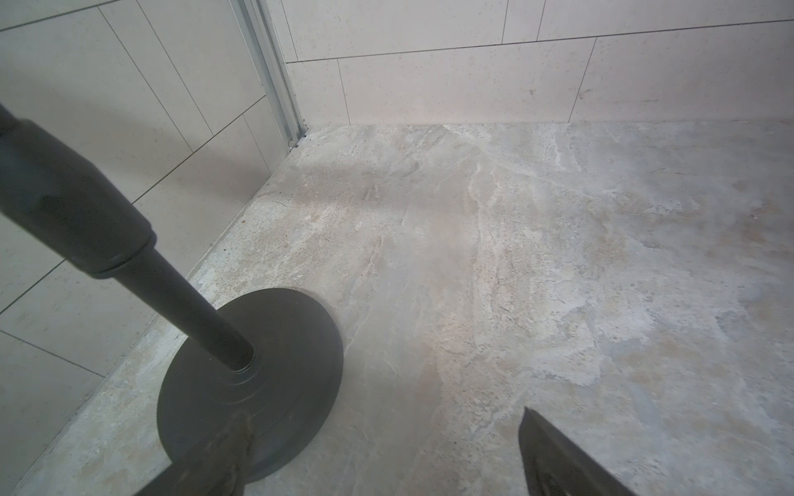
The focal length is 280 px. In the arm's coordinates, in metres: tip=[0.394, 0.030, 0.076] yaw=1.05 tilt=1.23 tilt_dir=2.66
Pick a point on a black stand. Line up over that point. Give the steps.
Black stand: pixel (257, 360)
Going straight down, the gripper lands at: (404, 456)
Gap right in the image ≈ -0.088 m
Gap up in the image ≈ 0.046 m
Image right, in the arm's axes = (cos(yaw), sin(yaw)) = (cos(1.05), sin(1.05)) = (0.498, 0.867)
Image up, in the arm's axes = (-sin(yaw), cos(yaw)) = (-0.867, 0.498)
Move = gap right × image right + gap up × image up = -0.088 × (0.498, 0.867) + 0.046 × (-0.867, 0.498) = (-0.084, -0.053) m
New position = tip + move = (0.394, 0.030) + (-0.084, -0.053) = (0.310, -0.023) m
Length of the move = √((-0.084)² + (-0.053)²) = 0.099 m
Lined up before the move (within 0.02 m)? 0.099 ≥ 0.02, so no
